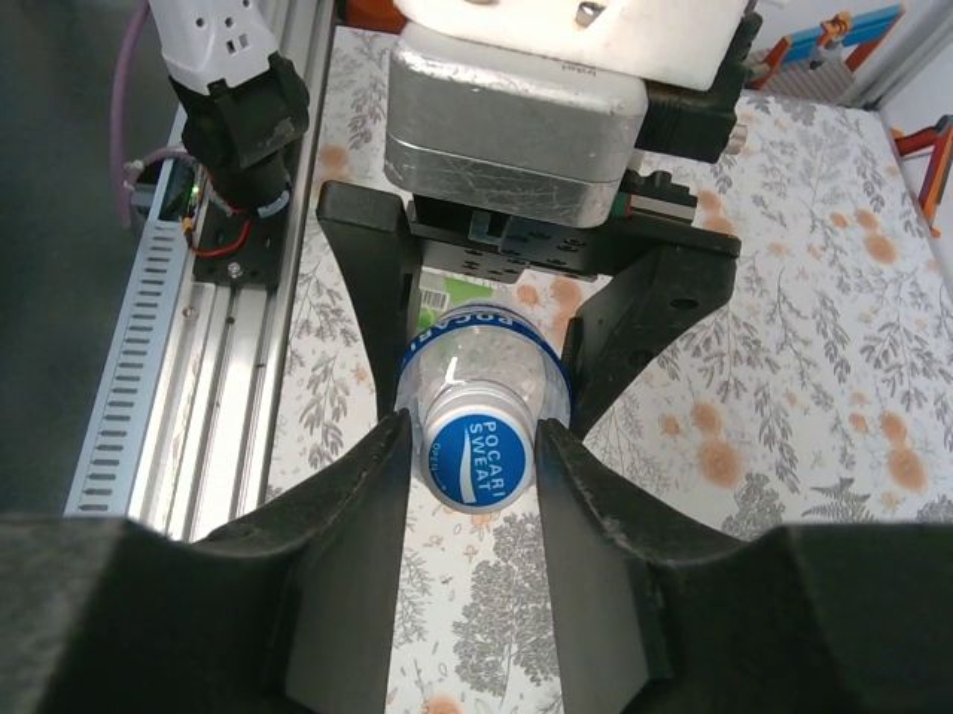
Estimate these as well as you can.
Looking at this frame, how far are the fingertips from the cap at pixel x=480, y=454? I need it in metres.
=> 0.007 m
